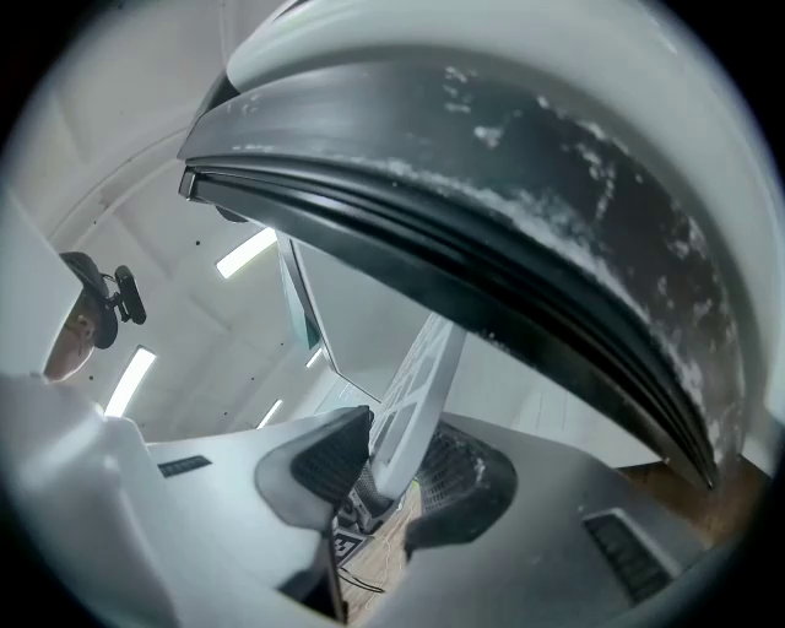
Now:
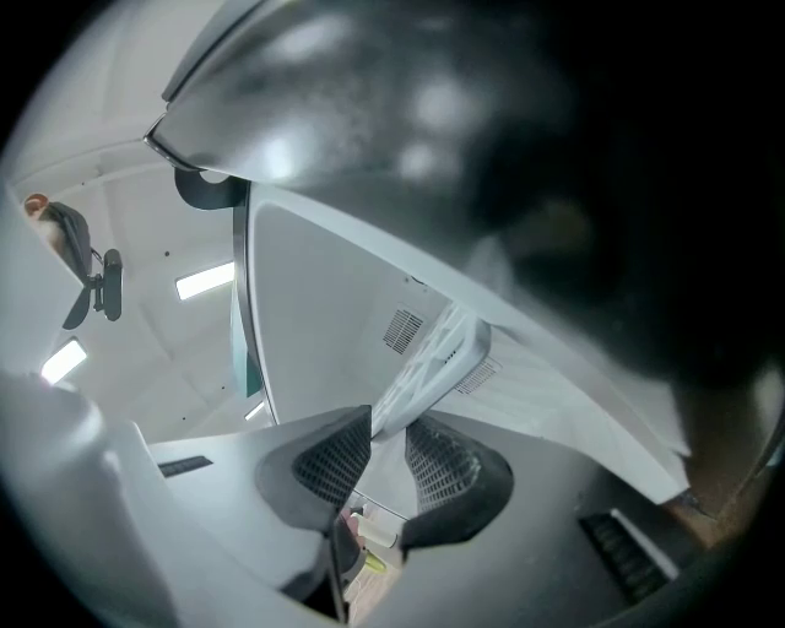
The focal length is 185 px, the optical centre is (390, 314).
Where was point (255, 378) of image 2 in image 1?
[315, 334]
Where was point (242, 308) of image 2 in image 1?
[295, 283]
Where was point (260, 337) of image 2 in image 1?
[315, 301]
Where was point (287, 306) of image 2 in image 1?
[330, 273]
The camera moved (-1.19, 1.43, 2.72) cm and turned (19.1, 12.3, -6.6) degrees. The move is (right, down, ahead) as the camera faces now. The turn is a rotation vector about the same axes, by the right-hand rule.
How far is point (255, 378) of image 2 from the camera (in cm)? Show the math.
Same point in image 1: (315, 334)
Lens distortion: too large to triangulate
Depth by eye: about 17.9 cm
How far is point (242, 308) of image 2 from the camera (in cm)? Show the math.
Same point in image 1: (295, 283)
Lens distortion: too large to triangulate
Depth by eye: about 11.6 cm
